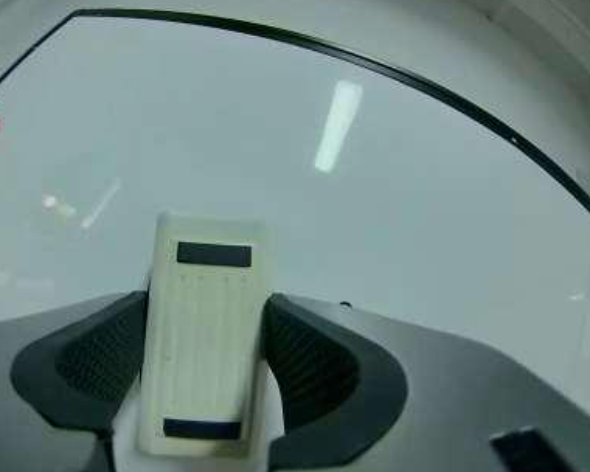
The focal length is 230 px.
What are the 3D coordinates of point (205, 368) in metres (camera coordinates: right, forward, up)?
(-0.033, 0.091, -0.057)

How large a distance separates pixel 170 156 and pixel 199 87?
0.06m

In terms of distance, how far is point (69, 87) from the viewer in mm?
121

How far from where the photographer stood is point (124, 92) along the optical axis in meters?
0.13

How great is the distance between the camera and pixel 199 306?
92 millimetres

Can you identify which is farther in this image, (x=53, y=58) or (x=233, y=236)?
(x=53, y=58)

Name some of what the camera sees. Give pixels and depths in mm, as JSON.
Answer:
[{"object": "eraser", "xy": [204, 331], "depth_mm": 92}]

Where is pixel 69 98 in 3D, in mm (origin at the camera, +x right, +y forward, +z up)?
(-198, 119, 117)

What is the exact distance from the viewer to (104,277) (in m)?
0.10

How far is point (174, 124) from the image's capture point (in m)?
0.13

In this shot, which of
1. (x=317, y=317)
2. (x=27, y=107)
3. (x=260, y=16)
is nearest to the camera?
(x=317, y=317)

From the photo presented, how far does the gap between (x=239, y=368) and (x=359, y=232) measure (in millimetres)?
87

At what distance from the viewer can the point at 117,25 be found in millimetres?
146

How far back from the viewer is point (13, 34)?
1.088 ft

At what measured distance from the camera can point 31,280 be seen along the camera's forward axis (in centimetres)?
9.1

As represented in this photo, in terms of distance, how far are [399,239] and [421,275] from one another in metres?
0.02

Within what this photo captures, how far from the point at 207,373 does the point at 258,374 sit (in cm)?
2.2

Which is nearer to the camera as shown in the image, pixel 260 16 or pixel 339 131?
pixel 339 131
